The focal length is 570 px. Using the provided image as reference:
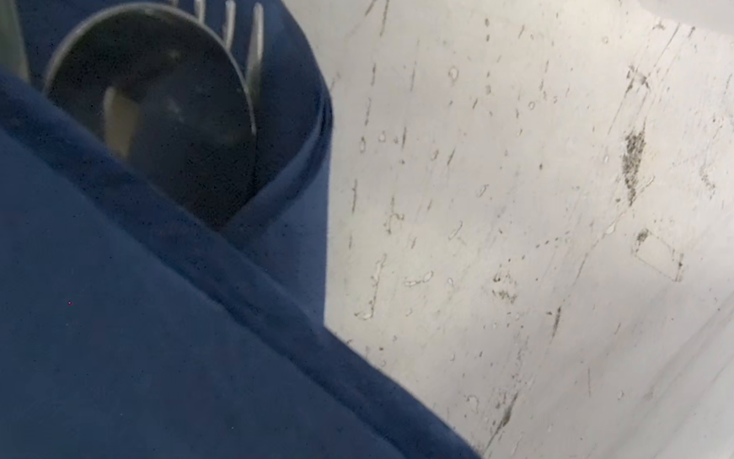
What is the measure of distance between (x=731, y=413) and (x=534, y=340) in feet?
0.764

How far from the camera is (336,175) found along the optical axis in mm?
145

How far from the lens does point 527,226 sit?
0.188 metres

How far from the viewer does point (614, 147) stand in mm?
211

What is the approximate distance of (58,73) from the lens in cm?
10.5

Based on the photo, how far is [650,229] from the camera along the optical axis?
23.5cm

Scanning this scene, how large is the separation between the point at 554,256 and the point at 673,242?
0.092 m

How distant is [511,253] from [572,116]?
0.168 ft

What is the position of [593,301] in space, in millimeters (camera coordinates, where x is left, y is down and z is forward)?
(-92, 27, 216)

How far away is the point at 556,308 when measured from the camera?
0.665 feet

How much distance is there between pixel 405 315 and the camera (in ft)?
0.532

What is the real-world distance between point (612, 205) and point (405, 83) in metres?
0.109

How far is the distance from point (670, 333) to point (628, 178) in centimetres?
9.0

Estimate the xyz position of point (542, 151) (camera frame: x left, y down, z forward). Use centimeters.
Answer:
(-5.9, -2.4, 18.7)

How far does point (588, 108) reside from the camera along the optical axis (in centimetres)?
19.9

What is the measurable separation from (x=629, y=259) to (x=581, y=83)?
7.7cm

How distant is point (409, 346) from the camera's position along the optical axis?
0.165m

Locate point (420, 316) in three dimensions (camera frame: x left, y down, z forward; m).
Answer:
(-0.016, 0.024, 0.165)
